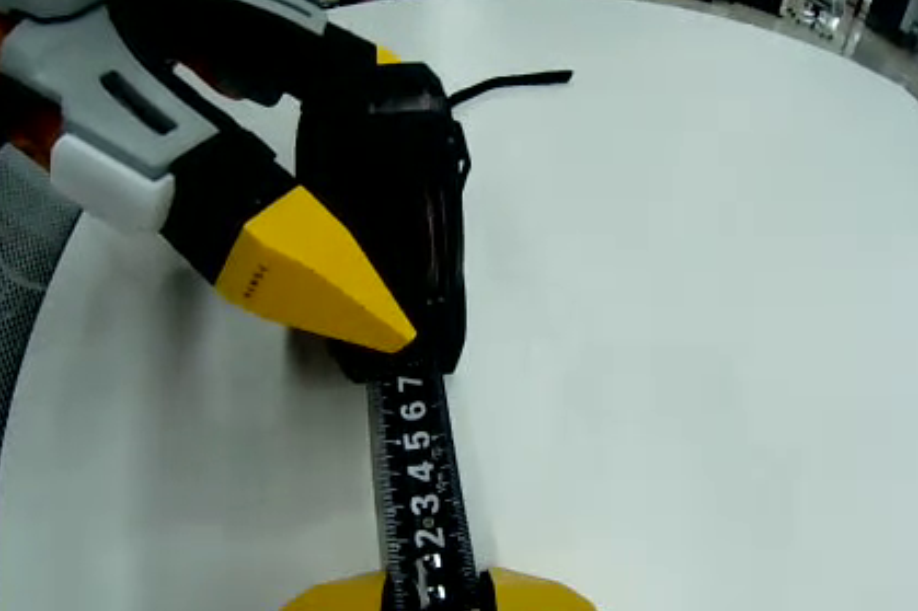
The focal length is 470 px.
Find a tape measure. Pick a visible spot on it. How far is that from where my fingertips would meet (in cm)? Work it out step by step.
Where the fingertips would meet: pixel (455, 567), depth ≈ 12.5 cm
Tape measure: pixel (423, 524), depth ≈ 11.9 cm
Ahead = object depth - fingertip depth = 11.9 - 12.5 = -0.6 cm
Right of the fingertips ≈ -0.9 cm
Down from the fingertips ≈ -1.6 cm
Straight-line distance = √(ahead² + right² + down²) = √((-0.6)² + (-0.9)² + (-1.6)²) = 1.9 cm
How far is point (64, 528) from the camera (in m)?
0.131
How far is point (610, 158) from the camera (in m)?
0.217
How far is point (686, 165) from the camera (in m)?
0.216
